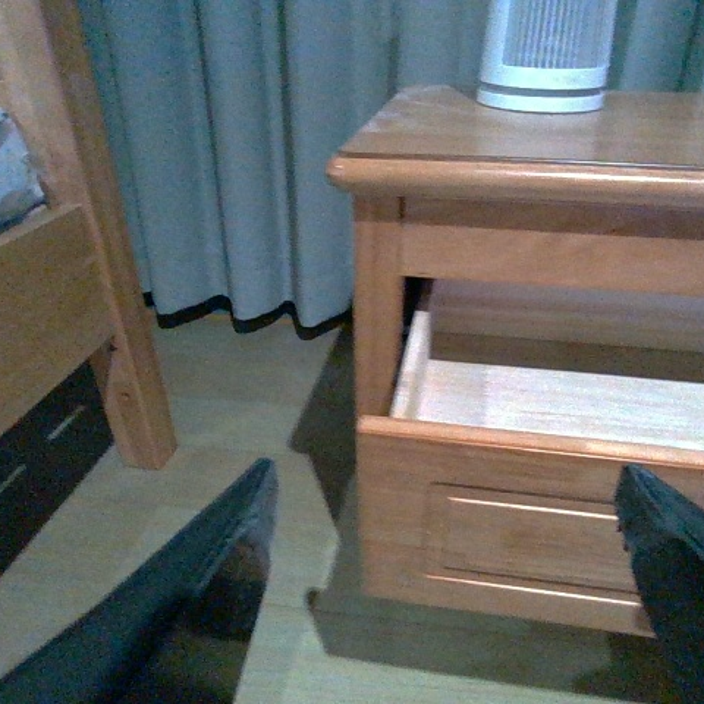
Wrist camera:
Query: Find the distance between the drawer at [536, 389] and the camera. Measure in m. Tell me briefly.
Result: Its depth is about 0.524 m.
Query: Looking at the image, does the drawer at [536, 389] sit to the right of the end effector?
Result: yep
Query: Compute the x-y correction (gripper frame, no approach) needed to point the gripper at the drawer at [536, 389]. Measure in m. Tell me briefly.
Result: Shift 0.121 m right and 0.215 m down.
